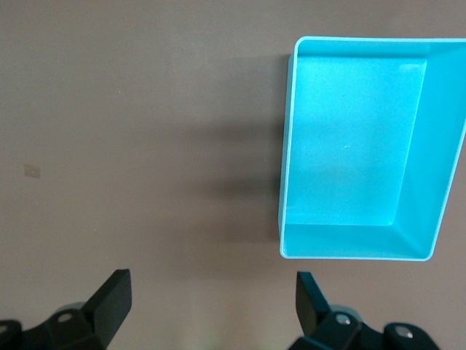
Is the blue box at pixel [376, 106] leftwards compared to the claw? no
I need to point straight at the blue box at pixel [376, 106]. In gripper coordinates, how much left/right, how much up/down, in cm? 25.1 to the right / 14.1 up
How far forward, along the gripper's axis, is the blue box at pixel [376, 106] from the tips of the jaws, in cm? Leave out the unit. 32.2
